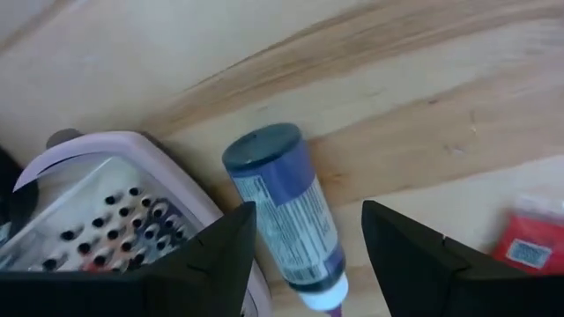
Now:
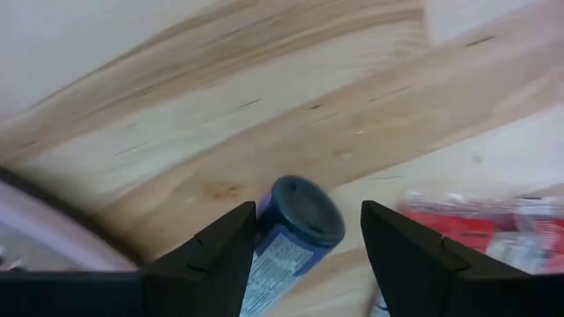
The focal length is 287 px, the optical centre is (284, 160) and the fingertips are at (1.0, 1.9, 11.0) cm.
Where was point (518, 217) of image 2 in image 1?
out of view
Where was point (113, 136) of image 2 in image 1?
[245, 117]
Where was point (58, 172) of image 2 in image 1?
[192, 147]
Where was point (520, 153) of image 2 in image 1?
out of view
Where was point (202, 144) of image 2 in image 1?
[320, 130]
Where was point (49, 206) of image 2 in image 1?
[181, 169]
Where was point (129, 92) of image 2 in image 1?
[266, 80]
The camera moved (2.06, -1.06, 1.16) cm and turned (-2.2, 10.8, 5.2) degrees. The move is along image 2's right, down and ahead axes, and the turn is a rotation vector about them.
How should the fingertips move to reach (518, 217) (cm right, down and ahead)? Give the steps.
In image 1: out of view, so can't triangulate
Depth ≈ 12.8 cm
Right of the camera ≈ 10.6 cm
Down from the camera ≈ 2.5 cm
From the fingertips = (right, down, depth) - fingertips = (10.6, 2.5, 12.8) - (1.0, 1.9, 11.0) = (9.6, 0.6, 1.8) cm
Between the fingers? no
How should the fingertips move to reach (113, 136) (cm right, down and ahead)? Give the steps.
In image 1: (245, 117)
Lens distortion: small
Without the rotation = (245, 117) rotated by (2.2, -10.8, -5.2) degrees = (183, 110)
Disparity in x = 183 - 113 = 70 px
Pixels from centre = 183 - 284 = -101 px
Depth = (focal length × move right - pixels from centre × move ahead) / disparity = (287 × 2.06 - (-101) × 1.16) / 70 = (591.22 - (-117.16)) / 70 = 708.38 / 70 = 10.1 cm
Right of the camera = (x - centre x) × depth / focal length = (113 - 284) × 10.1 / 287 = -6.0 cm
Down from the camera = (y - centre y) × depth / focal length = (136 - 160) × 10.1 / 287 = -0.8 cm
From the fingertips = (right, down, depth) - fingertips = (-6.0, -0.8, 10.1) - (1.0, 1.9, 11.0) = (-7.0, -2.7, -0.9) cm
Between the fingers? no
